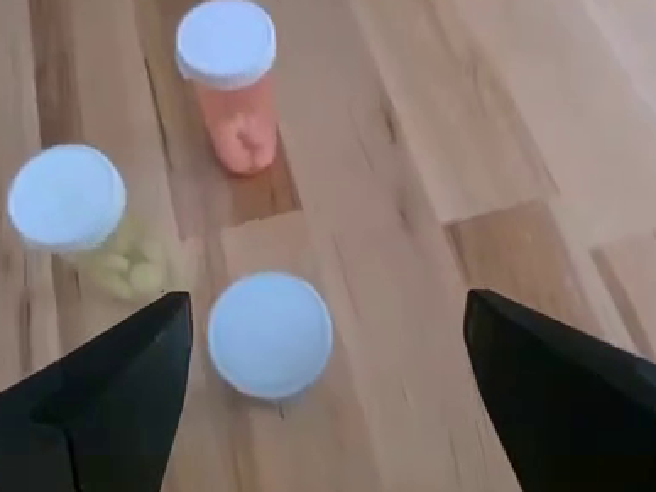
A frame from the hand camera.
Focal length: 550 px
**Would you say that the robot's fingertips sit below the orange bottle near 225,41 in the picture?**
yes

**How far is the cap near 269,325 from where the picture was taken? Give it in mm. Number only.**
113

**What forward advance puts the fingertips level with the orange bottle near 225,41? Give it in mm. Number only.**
52

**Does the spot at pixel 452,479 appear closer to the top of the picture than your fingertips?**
no

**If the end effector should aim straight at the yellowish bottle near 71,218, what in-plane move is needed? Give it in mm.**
59 left; 12 up

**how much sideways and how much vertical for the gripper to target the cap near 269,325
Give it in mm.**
14 left; 5 down

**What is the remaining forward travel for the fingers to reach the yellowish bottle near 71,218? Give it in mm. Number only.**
19

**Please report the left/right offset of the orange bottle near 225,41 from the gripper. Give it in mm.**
27 left

